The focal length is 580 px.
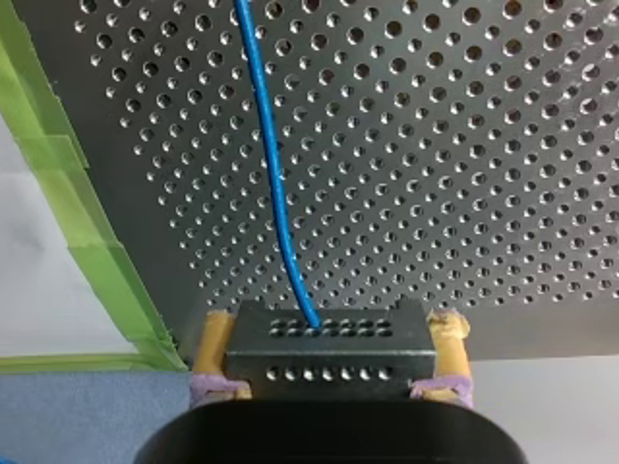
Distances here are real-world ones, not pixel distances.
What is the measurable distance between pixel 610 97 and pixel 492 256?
12.7 centimetres

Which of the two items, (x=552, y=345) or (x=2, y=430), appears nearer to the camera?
(x=552, y=345)

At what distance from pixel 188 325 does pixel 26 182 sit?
0.539ft

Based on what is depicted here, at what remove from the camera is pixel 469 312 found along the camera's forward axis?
43.4 cm

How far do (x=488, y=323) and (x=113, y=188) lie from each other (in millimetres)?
290

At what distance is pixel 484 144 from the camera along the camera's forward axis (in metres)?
0.344

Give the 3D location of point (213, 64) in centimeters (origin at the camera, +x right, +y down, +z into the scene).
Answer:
(-5.4, -9.4, 33.4)

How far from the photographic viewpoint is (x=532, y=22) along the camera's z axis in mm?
298

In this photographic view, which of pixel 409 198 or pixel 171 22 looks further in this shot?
pixel 409 198

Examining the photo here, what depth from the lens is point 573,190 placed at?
0.357 meters

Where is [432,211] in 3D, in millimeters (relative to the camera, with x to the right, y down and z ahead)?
(81, -13, 380)

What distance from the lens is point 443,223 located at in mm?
384

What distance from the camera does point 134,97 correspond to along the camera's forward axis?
0.354m

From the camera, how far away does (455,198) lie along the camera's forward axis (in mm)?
371

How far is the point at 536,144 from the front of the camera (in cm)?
34.0

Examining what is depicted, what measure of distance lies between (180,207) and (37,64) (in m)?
0.120

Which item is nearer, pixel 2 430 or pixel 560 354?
pixel 560 354

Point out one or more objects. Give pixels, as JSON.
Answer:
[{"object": "blue cable", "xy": [271, 165]}, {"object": "black perforated connector", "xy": [329, 352]}]
